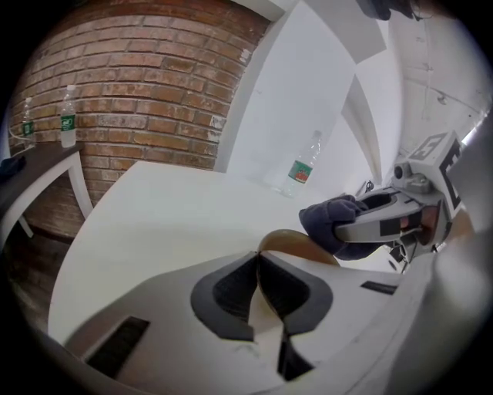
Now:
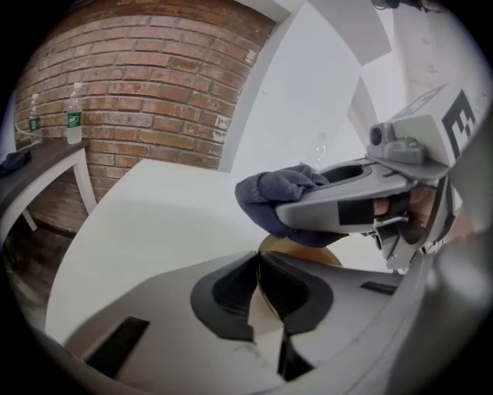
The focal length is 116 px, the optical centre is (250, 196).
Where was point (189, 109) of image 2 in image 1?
[183, 110]
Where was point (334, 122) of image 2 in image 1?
[329, 120]
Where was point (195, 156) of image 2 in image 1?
[190, 157]
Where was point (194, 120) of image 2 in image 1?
[188, 120]
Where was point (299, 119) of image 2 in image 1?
[293, 117]
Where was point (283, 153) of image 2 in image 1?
[278, 152]
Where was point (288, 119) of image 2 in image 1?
[282, 118]
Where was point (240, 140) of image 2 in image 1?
[235, 140]
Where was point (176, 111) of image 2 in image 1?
[170, 111]
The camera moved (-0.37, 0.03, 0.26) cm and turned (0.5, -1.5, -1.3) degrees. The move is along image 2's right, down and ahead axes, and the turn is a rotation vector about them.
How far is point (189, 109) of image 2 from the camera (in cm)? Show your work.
Same point in image 1: (183, 110)
Lens distortion: too large to triangulate
Depth by eye ≈ 33.4 cm
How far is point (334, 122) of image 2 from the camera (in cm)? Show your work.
Same point in image 1: (329, 120)
Lens distortion: too large to triangulate
Depth by eye ≈ 37.5 cm
